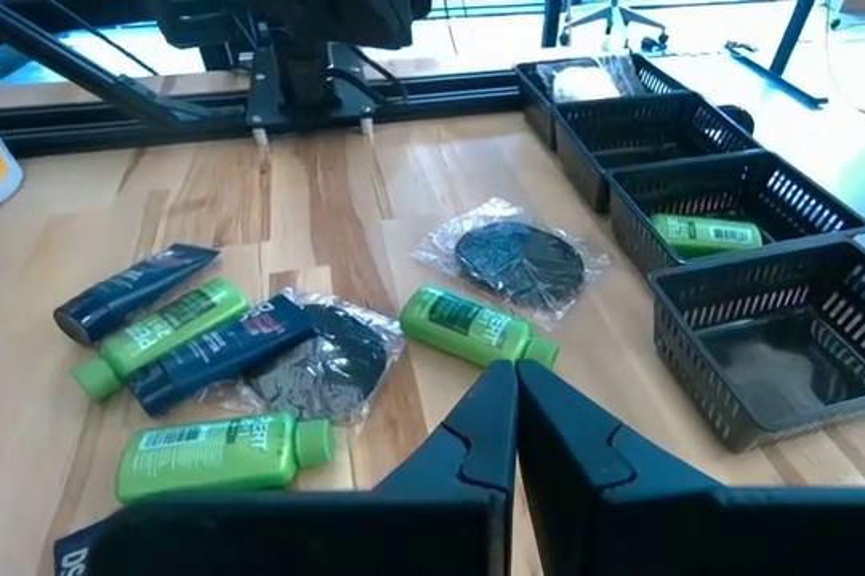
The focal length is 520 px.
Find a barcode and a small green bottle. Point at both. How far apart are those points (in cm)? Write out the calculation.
Barcode: pixel (175, 437), depth ≈ 25.5 cm
Small green bottle: pixel (242, 453), depth ≈ 25.2 cm
Difference across the image ≈ 3.5 cm
Depth difference = 25.5 − 25.2 = 0.3 cm
Total distance = √(difference across the image² + depth difference²) = √(3.5² + 0.3²) = 3.5 cm
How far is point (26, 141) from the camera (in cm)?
47.5
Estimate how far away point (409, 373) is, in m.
0.319
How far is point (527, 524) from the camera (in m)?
0.258
